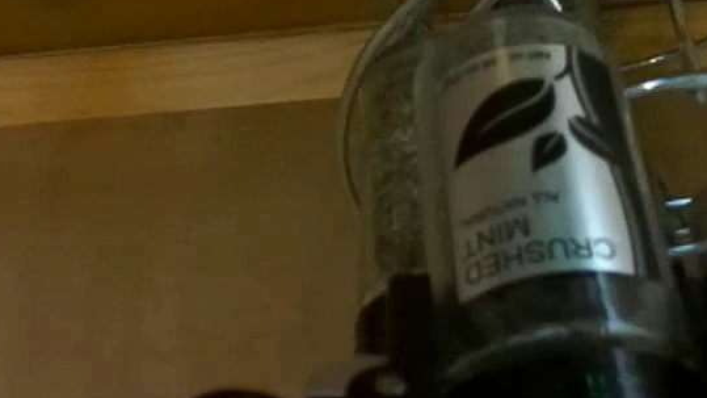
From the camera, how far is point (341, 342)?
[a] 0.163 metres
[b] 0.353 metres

[b] 0.353 metres

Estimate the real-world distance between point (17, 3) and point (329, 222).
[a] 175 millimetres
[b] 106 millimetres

[a] 175 millimetres

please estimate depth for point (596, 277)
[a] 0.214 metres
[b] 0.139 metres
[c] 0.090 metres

[b] 0.139 metres

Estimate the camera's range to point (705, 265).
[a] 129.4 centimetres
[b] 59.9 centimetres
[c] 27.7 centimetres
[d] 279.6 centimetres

[c] 27.7 centimetres

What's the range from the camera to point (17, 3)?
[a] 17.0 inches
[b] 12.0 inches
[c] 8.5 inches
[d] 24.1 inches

[a] 17.0 inches

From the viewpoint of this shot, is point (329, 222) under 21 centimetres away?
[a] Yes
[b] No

[b] No

